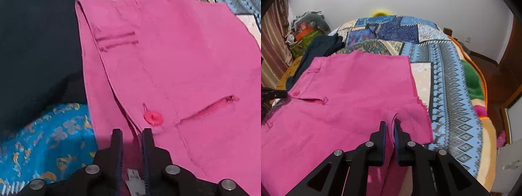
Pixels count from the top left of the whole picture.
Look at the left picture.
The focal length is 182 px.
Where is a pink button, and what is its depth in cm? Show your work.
Position in the image: (153, 118)
Edges: (143, 115), (163, 121)
Size in pixels = √((163 − 143)² + (121 − 115)²) = 21 px
Physical size ≈ 1.8 cm
Depth = focal length × physical size ÷ size in pixels = 182 × 1.8 ÷ 21 = 15.6 cm
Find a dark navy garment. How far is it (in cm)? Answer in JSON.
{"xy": [13, 40], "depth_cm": 18.1}
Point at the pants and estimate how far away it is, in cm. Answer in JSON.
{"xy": [191, 82], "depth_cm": 18.8}
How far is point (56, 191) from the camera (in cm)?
6.5
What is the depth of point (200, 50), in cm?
22.3
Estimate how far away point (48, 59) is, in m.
0.17
